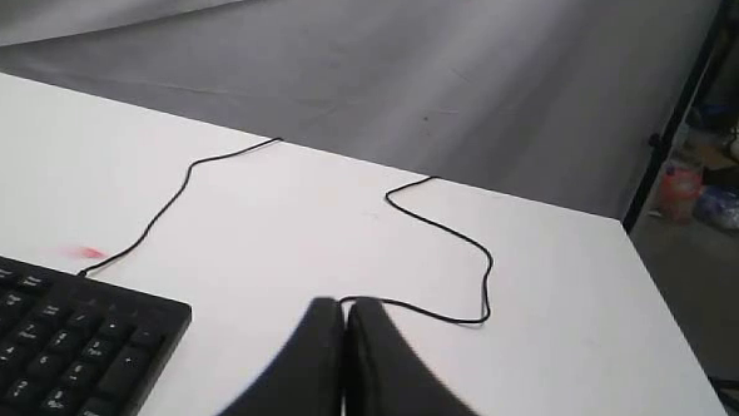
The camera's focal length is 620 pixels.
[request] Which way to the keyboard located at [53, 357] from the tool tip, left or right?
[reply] left
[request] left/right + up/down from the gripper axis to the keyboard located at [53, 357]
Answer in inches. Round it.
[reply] 6 left; 5 down
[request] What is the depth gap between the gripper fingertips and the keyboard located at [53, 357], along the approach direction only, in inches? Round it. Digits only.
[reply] 7
